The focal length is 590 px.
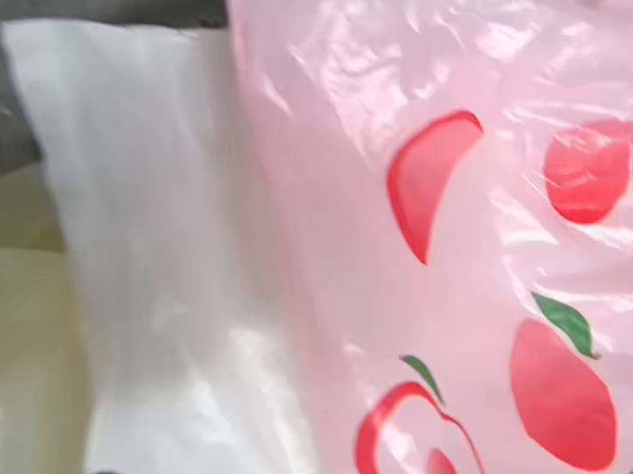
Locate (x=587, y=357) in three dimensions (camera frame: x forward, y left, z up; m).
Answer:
(0.220, -0.104, -0.042)

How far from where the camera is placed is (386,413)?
19.2cm

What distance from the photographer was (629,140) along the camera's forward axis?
0.211 metres

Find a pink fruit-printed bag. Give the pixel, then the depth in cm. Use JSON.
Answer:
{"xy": [605, 222], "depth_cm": 21.7}

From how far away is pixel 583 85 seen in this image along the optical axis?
19.9 cm

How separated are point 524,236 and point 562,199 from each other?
2.0cm

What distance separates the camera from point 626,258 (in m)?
0.223

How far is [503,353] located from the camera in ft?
0.686

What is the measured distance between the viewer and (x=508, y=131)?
19.7cm

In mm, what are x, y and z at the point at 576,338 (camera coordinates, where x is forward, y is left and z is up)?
(219, -100, -36)

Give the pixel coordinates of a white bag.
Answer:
[156, 222]

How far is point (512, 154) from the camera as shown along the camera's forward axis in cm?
19.9

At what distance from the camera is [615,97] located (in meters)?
0.204
